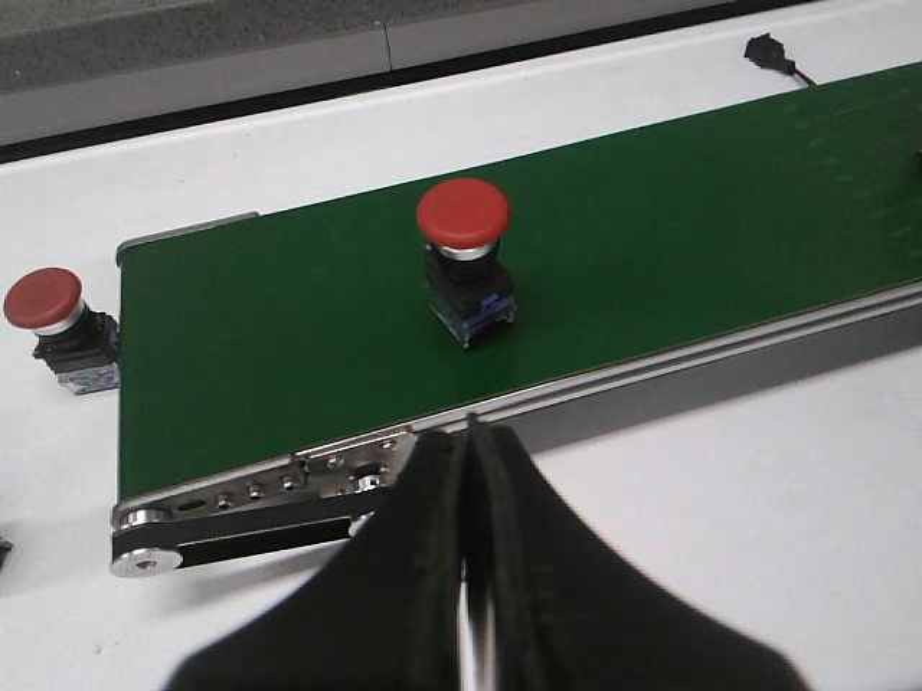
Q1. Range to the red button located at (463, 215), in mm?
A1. Around 275 mm.

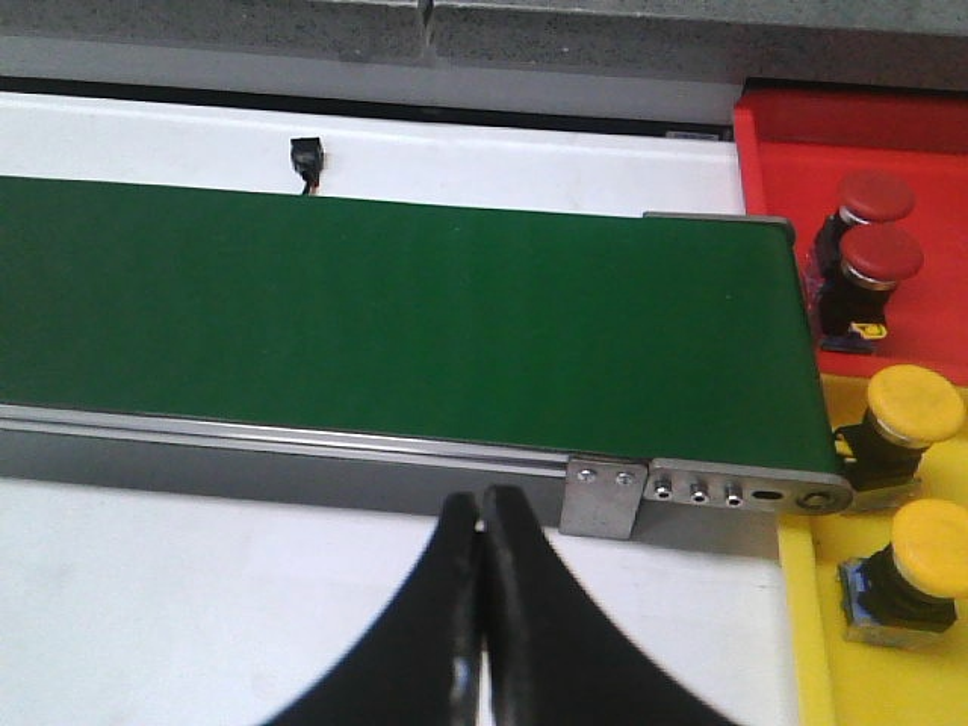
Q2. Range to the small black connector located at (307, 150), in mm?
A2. Around 523 mm.

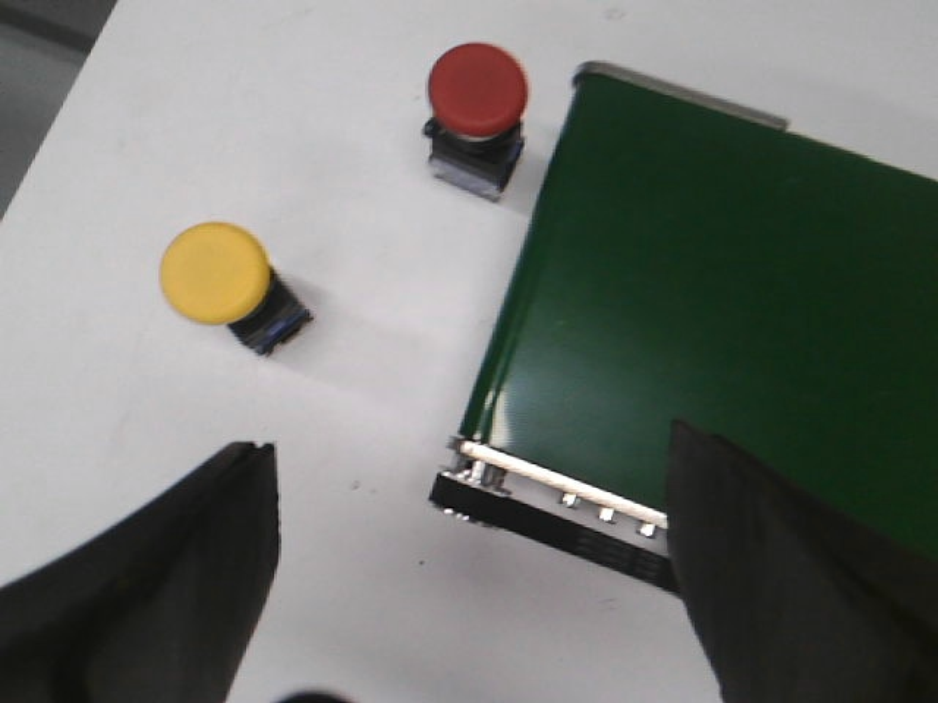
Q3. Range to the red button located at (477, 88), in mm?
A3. Around 270 mm.

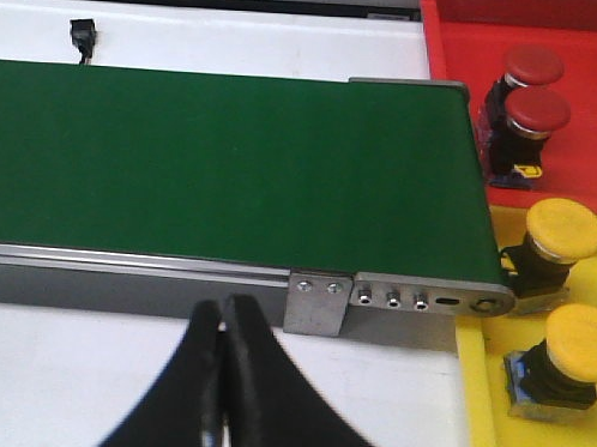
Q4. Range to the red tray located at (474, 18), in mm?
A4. Around 534 mm.

